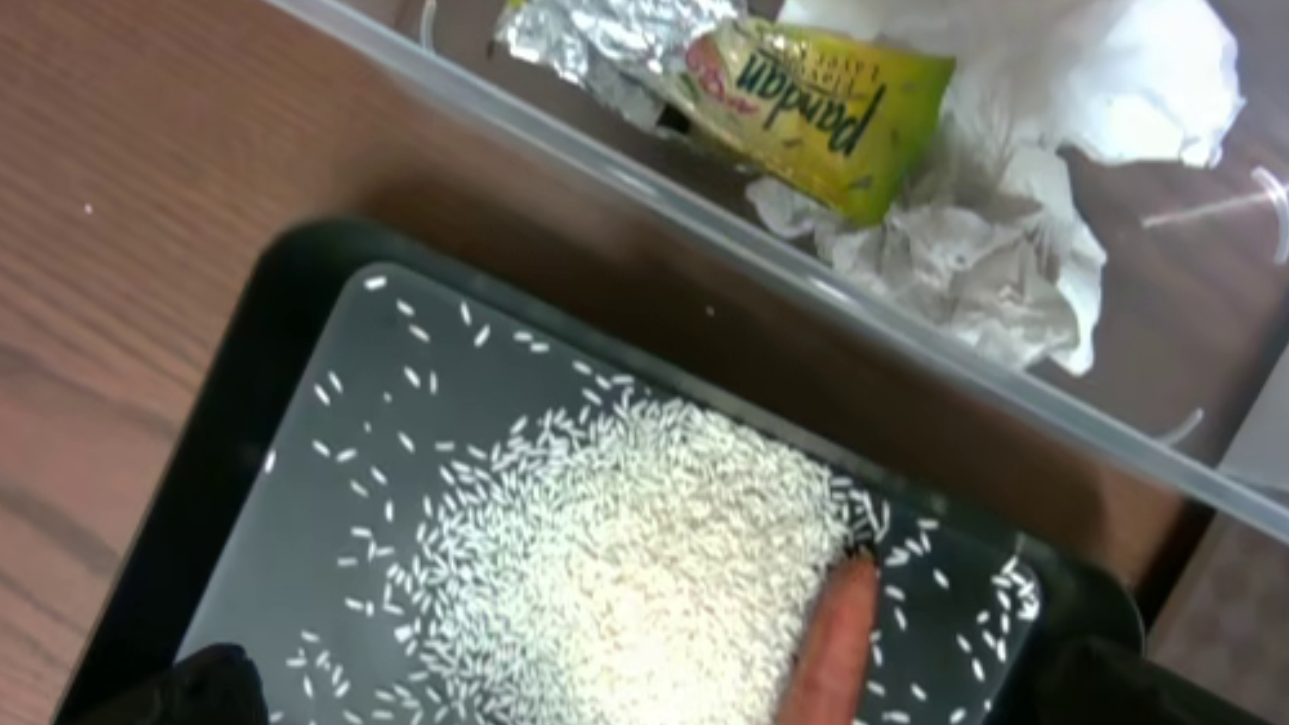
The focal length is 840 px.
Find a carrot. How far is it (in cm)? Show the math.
Pixel: (839, 623)
Edges: (783, 701), (852, 715)
Apparent size = sqrt((852 - 783)^2 + (715 - 701)^2) = 70 px
True size ≈ 2.1 cm
Distance = focal length * true size / apparent size = 840 * 2.1 / 70 = 25.2 cm
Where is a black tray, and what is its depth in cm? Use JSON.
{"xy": [233, 579], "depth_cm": 26.3}
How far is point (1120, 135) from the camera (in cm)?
24.0
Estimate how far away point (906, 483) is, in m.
0.27
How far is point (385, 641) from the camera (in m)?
0.27
